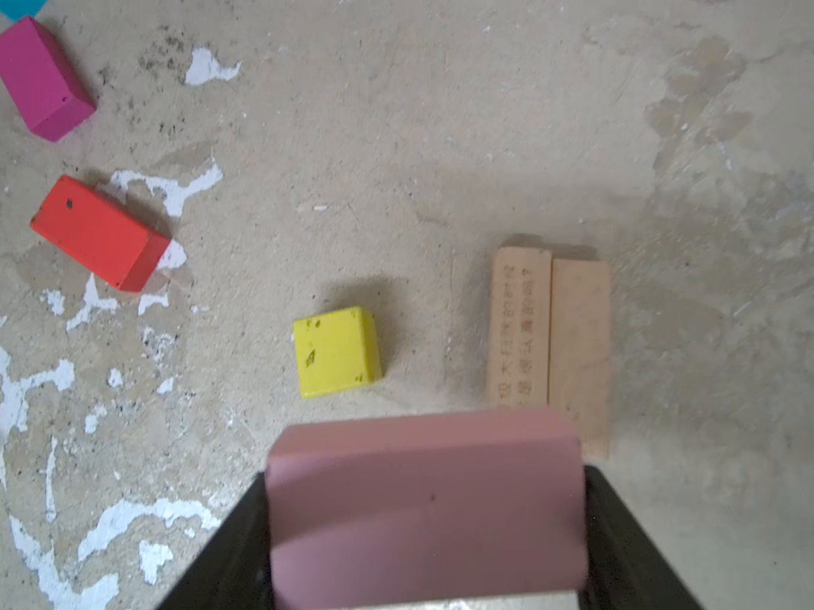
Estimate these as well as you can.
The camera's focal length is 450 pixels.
(1) Which edge of the image, left or right, should be trimmed inward to remove the pink block at pixel column 427, row 507 while keeping the orange block at pixel column 80, row 219?
Solution: Right.
(2) If a detector's box for the orange block at pixel column 80, row 219 landed squarely on the pink block at pixel column 427, row 507, is the box displaced to the left or right of where it belongs?
Solution: Right.
(3) If they were matching objects, which would take up more pixels in this wrist-camera shot, the pink block at pixel column 427, row 507 or the yellow-green cube at pixel column 335, row 339?
Solution: The pink block.
(4) Would `dist(the yellow-green cube at pixel column 335, row 339) > dist(the pink block at pixel column 427, row 507)` evaluate to true, with dist measured from the camera?
Solution: Yes.
